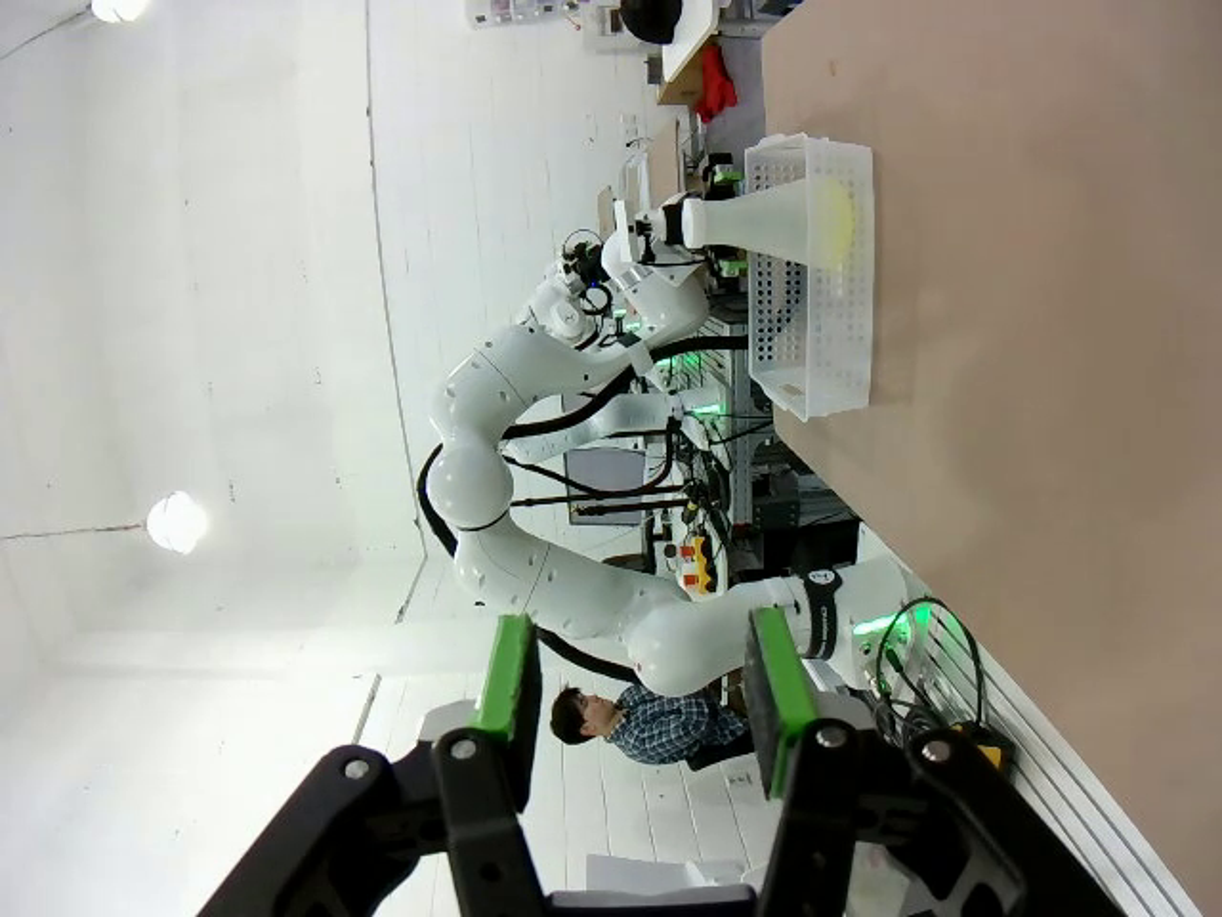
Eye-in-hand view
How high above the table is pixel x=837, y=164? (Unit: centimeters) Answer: It's 4.1 cm up.
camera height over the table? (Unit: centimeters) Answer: It's 32.1 cm up.
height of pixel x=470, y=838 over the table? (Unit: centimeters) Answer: Its height is 34.0 cm.
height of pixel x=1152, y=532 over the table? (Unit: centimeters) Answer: Its height is 0.0 cm.
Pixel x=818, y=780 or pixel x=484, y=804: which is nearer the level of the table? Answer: It's pixel x=818, y=780.
